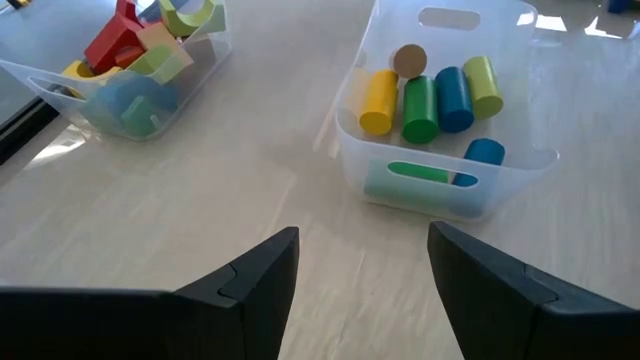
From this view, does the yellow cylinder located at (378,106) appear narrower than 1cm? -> no
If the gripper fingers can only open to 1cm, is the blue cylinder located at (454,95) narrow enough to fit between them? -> no
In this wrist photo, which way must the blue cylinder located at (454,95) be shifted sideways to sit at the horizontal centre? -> left
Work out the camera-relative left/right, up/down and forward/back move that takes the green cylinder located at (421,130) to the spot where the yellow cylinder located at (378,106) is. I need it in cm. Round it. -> left: 4, then up: 2, then forward: 1
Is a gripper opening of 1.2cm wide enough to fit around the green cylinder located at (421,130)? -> no
